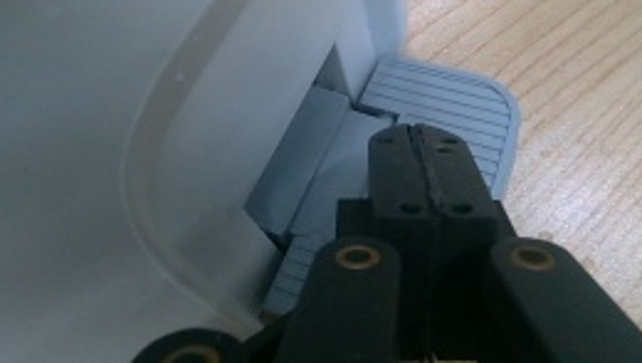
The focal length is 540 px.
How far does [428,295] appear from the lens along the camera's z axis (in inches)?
3.12

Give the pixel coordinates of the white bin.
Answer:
(82,33)

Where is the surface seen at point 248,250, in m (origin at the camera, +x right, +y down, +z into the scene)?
(-0.013, 0.013, 0.101)

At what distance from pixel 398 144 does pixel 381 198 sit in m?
0.018

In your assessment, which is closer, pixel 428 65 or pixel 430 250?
pixel 430 250

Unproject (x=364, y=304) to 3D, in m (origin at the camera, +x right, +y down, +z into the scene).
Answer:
(0.005, 0.014, 0.063)

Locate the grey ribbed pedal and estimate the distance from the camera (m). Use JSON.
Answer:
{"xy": [453, 100], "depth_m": 0.129}

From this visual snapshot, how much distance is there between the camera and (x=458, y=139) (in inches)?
3.81

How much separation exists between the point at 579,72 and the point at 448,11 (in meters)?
0.042

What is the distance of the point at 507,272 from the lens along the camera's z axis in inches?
2.62

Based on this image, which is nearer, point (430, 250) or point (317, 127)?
point (430, 250)

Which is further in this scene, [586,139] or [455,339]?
[586,139]

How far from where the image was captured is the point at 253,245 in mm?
106

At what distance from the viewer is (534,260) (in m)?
0.070

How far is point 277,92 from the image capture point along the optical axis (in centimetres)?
10.0

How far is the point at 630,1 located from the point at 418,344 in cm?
11.8

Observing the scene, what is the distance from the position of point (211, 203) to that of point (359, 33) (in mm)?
59

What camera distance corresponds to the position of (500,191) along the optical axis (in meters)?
0.120

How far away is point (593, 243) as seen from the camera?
113 millimetres
